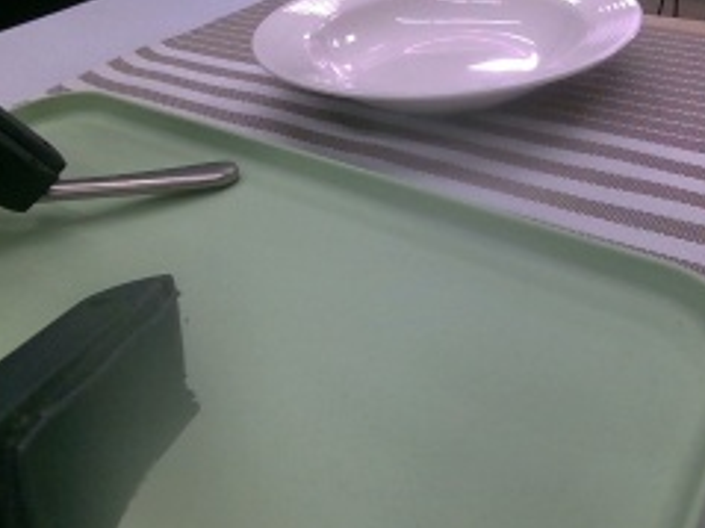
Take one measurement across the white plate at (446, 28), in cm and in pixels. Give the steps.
Physical size ≈ 19.9 cm
Opposite edges: (255, 35), (635, 35)
Apparent size = 635 − 255 = 380 px
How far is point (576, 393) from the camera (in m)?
0.181
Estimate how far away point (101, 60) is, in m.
0.434
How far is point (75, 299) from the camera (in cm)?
23.0
